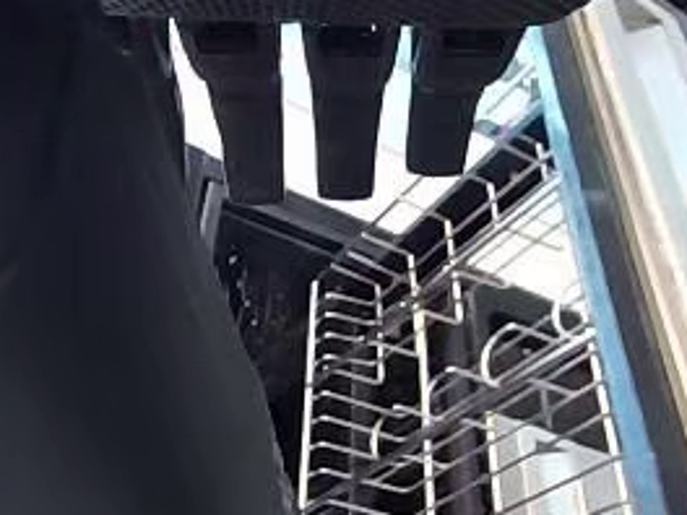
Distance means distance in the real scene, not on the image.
(1) Could you work out the distance between point [459, 11] and point [235, 136]?
Solution: 74 mm
(2) Which is nearest the camera out of point [32, 227] and point [459, 11]?
Solution: Point [32, 227]
(3) How much more distant from the viewpoint is point [235, 136] than point [167, 513]?
Solution: 78 mm
(4) Work out how far point [32, 227] is from point [167, 513].
Solution: 30 mm
(5) Say whether point [477, 232] sits closer to the lens than point [342, 159] does. True or false?
Solution: False
